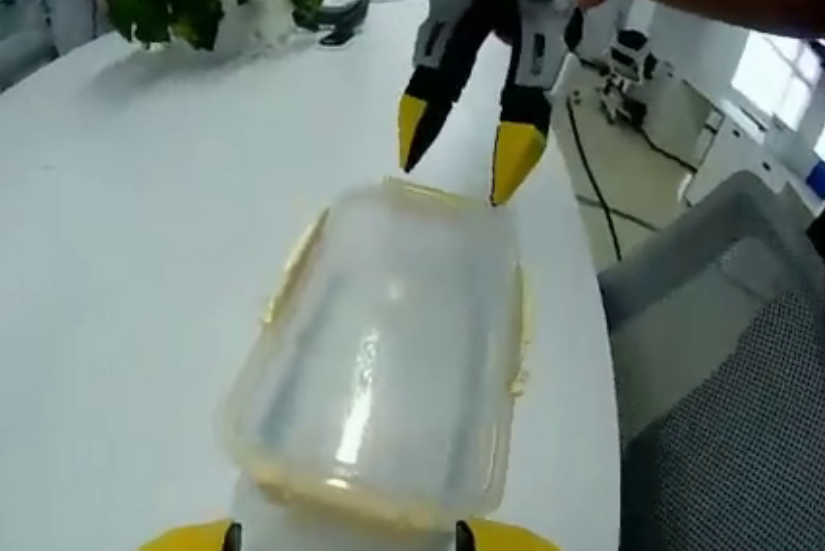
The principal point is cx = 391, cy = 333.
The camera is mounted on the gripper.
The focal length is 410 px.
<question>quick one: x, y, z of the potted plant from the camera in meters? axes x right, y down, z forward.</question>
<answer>-0.194, -0.513, 0.474</answer>
